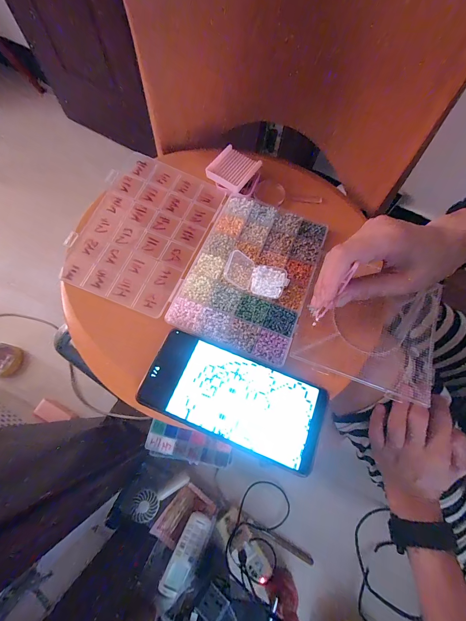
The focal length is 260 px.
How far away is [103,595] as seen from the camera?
42.6cm

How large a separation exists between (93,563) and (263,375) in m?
0.49

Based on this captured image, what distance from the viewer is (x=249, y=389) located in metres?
0.24

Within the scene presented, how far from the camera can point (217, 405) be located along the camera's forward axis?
0.767 feet

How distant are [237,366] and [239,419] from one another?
0.05 metres

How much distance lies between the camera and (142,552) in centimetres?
48.5

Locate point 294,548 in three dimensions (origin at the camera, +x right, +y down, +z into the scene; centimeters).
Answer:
(13.2, 51.0, 54.8)

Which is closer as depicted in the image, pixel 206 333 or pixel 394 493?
pixel 206 333

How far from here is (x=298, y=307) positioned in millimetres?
275

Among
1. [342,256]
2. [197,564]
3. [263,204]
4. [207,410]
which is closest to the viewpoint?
[342,256]

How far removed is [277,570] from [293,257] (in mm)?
634

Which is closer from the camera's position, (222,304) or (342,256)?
(342,256)

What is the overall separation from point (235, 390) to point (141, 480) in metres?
0.43

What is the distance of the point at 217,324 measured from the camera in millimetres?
266

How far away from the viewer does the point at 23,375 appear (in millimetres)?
648

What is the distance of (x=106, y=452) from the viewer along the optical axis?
19.89 inches

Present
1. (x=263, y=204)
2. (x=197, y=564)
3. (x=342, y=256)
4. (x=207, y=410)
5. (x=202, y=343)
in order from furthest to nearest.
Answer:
(x=197, y=564), (x=263, y=204), (x=202, y=343), (x=207, y=410), (x=342, y=256)

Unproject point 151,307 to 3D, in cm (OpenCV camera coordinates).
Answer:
(-8.7, -0.4, 27.4)

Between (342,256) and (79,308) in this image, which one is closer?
(342,256)

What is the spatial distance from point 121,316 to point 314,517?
62.4 cm

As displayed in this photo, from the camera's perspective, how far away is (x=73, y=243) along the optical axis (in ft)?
0.97

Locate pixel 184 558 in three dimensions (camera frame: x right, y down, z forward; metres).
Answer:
(-0.094, 0.477, 0.491)

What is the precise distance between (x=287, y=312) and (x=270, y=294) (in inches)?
1.02
